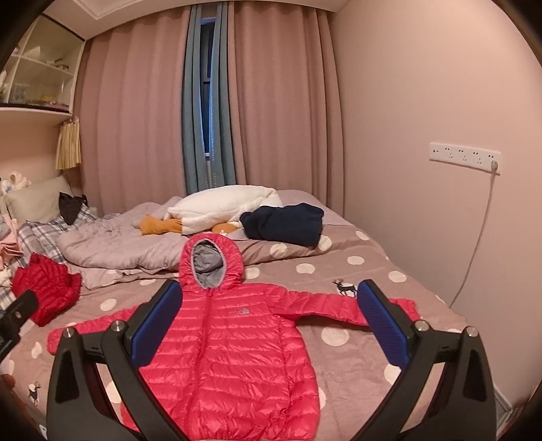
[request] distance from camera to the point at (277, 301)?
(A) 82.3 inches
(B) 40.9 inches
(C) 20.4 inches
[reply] C
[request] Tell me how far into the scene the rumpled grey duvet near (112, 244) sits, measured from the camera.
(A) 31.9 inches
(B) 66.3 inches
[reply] A
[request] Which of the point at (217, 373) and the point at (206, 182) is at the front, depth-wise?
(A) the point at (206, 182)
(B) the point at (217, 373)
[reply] B
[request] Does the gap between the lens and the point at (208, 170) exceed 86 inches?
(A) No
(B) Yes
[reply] A
